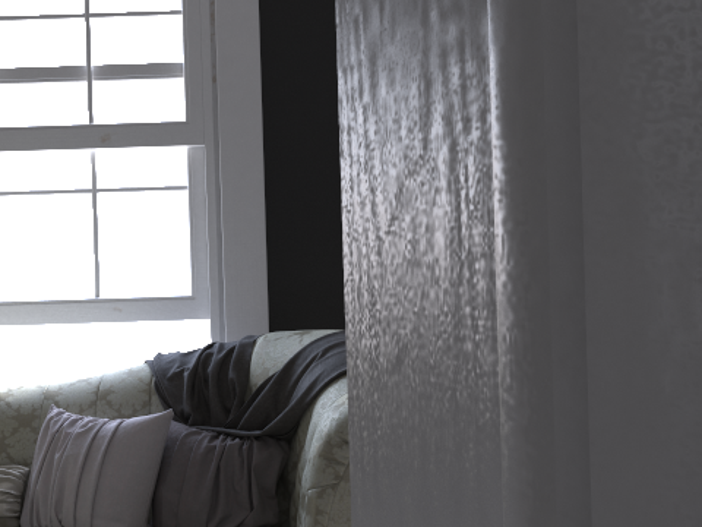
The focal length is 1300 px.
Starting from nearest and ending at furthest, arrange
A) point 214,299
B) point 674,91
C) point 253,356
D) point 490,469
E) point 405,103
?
1. point 674,91
2. point 490,469
3. point 405,103
4. point 253,356
5. point 214,299

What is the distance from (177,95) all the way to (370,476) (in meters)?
5.18

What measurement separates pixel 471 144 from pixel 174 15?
5291 mm

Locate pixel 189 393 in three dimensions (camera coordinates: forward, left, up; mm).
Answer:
(4613, 579, -465)

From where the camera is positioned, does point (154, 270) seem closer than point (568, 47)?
No

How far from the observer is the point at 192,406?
4.62 meters

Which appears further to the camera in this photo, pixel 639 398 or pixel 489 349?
pixel 489 349

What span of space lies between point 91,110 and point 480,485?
17.2 ft

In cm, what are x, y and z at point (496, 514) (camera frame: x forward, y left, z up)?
(22, -2, -4)

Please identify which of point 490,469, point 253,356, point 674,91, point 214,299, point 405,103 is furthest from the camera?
point 214,299

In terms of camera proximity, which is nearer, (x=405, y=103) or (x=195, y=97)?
(x=405, y=103)

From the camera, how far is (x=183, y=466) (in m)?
4.36

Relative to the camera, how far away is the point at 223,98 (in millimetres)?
5319

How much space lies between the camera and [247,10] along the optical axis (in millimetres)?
5342

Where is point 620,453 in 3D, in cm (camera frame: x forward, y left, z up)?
(20, -4, -3)

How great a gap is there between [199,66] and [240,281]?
90 centimetres

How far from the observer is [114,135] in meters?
5.30

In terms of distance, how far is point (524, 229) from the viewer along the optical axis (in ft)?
0.66

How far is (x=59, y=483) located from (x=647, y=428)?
14.1ft

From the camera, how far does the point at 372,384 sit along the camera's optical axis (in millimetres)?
271

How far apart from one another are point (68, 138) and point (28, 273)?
0.58 m

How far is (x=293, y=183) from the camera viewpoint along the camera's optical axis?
5472mm

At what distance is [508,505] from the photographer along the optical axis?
20cm
